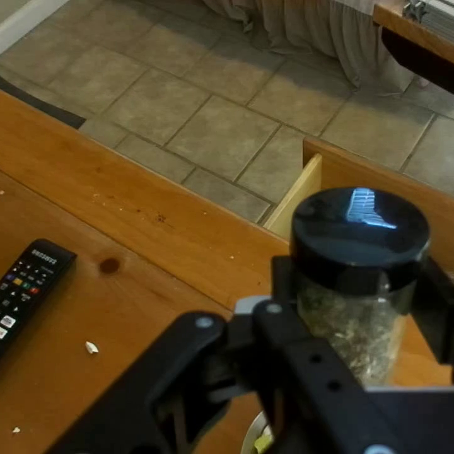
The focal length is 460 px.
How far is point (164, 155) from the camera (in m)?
1.606
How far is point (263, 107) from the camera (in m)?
1.693
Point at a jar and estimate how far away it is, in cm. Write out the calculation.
Location: (360, 229)
Edge pixels: (293, 265), (411, 299)
Size in the image = √((411 − 293)² + (299 − 265)²) = 123 px
Physical size ≈ 3.8 cm
Distance = focal length × physical size ÷ size in the image = 460 × 3.8 ÷ 123 = 14.2 cm
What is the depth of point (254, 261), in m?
0.407
